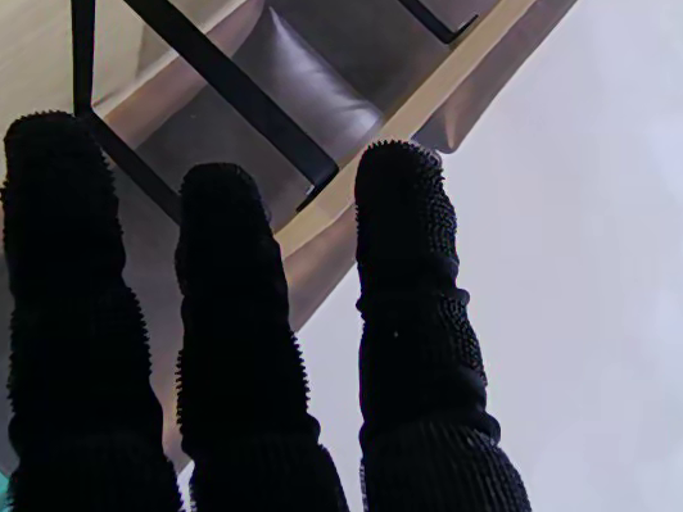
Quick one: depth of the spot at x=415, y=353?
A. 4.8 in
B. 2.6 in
A. 4.8 in
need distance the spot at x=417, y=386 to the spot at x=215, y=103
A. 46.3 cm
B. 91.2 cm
A. 46.3 cm
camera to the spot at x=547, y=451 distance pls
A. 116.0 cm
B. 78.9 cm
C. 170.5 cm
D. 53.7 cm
D. 53.7 cm
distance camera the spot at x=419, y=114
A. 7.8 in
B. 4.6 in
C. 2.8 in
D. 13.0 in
D. 13.0 in
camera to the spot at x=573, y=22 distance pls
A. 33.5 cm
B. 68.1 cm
B. 68.1 cm
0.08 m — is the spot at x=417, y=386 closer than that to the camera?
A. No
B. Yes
A. No
